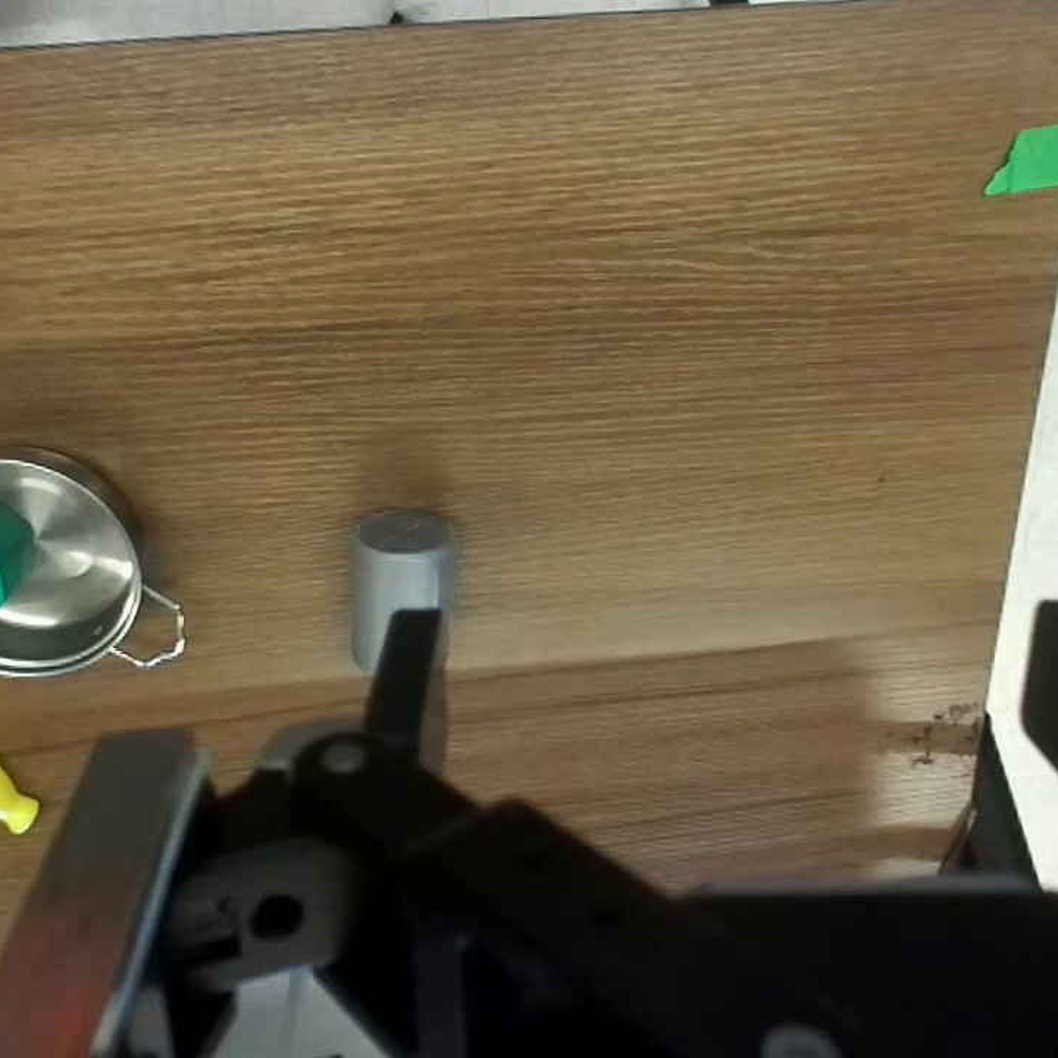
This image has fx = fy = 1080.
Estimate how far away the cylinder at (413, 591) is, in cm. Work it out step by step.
Physical size ≈ 4.1 cm
Edges: (353, 591), (450, 591)
Apparent size = 450 - 353 = 97 px
Depth = focal length * physical size / apparent size = 1080 * 4.1 / 97 = 45.6 cm
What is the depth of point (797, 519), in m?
0.485
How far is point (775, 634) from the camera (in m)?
0.510
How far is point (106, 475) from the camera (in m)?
0.442
